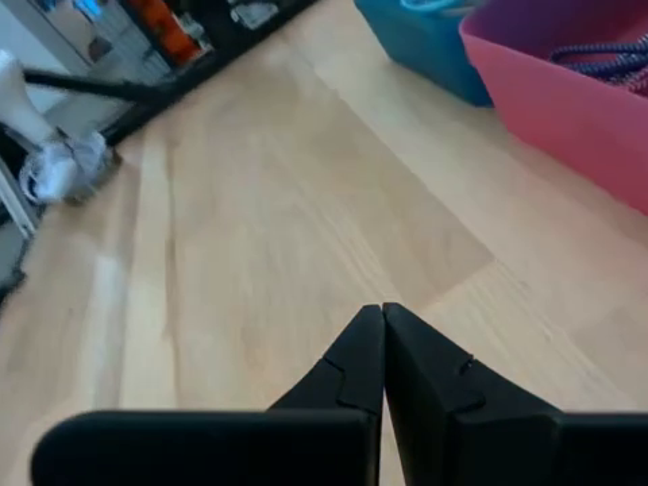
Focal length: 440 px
* **lens-to-spot at pixel (280, 199) distance:** 33.8 centimetres.
* **closer to viewer the spot at pixel (265, 114) vs the spot at pixel (443, 417):** The spot at pixel (443, 417).
* **deeper of the spot at pixel (362, 357) and the spot at pixel (612, 419):** The spot at pixel (362, 357).
* **estimated 3D distance, the spot at pixel (612, 419) to the spot at pixel (280, 199):** 31.3 centimetres.
* **the spot at pixel (494, 30)/the spot at pixel (357, 165) closer to camera:** The spot at pixel (494, 30).
* **straight-line distance the spot at pixel (265, 114) to the spot at pixel (362, 357):** 42.4 centimetres.
